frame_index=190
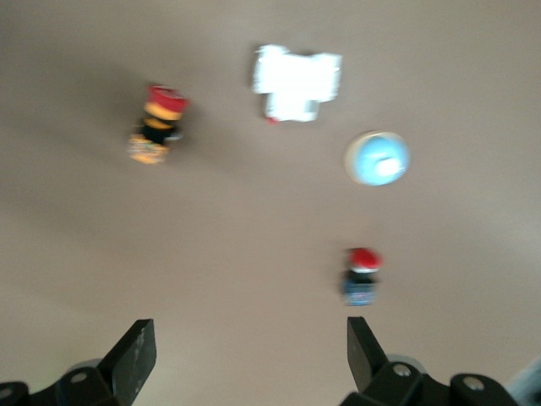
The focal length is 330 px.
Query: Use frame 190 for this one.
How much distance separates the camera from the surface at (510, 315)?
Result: 544 mm or so.
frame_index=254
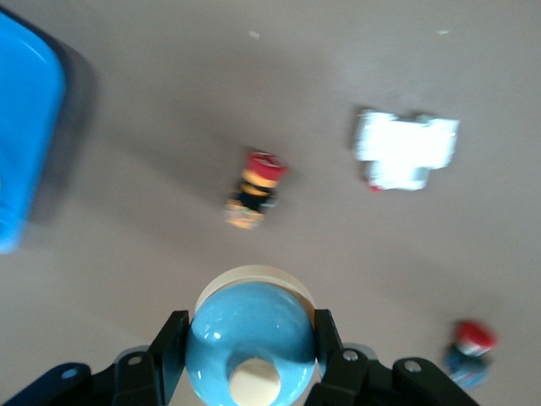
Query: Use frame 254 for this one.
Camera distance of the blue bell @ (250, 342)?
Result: Somewhere near 124 mm.
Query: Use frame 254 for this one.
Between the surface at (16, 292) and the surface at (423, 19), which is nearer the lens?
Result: I'd say the surface at (423, 19).
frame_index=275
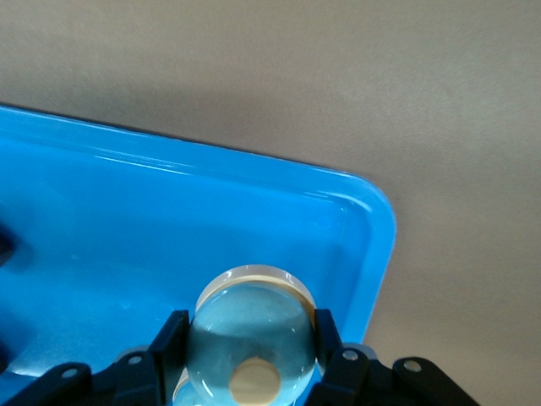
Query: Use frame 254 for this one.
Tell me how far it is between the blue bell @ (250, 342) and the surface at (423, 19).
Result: About 301 mm, straight-line.
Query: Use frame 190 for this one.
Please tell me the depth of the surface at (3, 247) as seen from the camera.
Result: It's about 395 mm away.
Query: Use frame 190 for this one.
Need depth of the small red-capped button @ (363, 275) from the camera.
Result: The small red-capped button @ (363, 275) sits about 447 mm away.
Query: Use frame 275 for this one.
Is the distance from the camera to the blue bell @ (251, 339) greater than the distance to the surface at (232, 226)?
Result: Nope.
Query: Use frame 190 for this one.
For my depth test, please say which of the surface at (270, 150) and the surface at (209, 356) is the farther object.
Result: The surface at (209, 356).
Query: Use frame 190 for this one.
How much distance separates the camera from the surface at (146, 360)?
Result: I'd say 139 mm.
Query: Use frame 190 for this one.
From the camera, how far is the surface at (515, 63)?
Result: The camera is 374 mm from the surface at (515, 63).
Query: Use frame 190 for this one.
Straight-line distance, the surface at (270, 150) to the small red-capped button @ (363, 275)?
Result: Looks like 214 mm.
